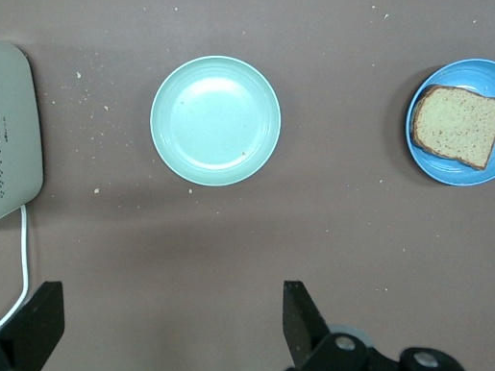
How wide is the blue plate at [215, 114] from the gripper's point of view?
7.7 in
Say the depth of the bread slice at [457, 120].
22.3 in
What is the distance between the camera and the blue plate at [215, 114]?
22.9 in
